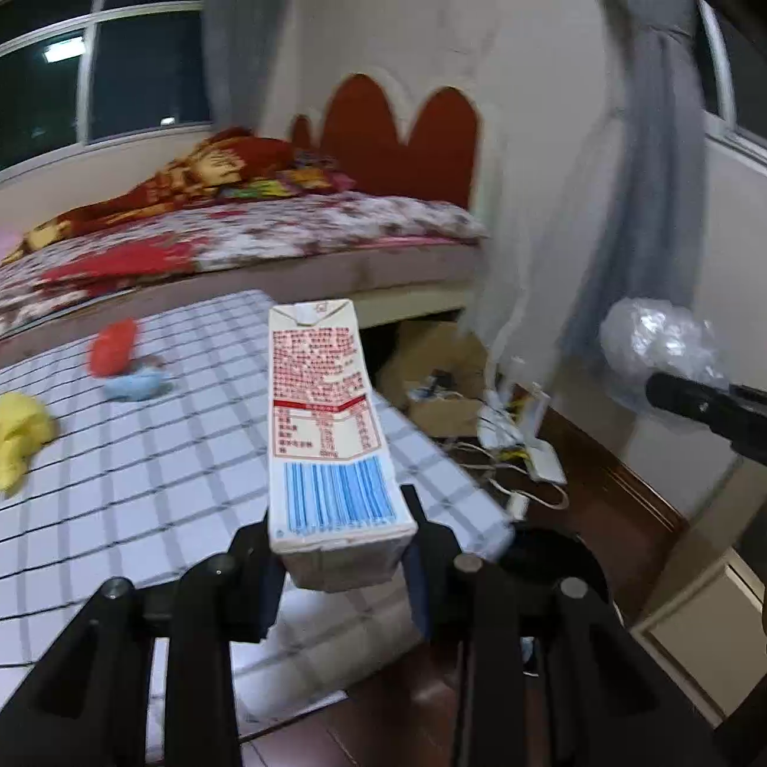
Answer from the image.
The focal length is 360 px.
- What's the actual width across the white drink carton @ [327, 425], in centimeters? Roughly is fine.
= 3
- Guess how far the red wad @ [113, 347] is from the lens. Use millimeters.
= 310
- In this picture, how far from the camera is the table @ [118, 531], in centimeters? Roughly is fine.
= 21
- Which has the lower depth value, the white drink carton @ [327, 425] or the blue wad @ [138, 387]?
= white drink carton
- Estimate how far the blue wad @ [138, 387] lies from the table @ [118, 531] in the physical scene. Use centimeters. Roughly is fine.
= 16
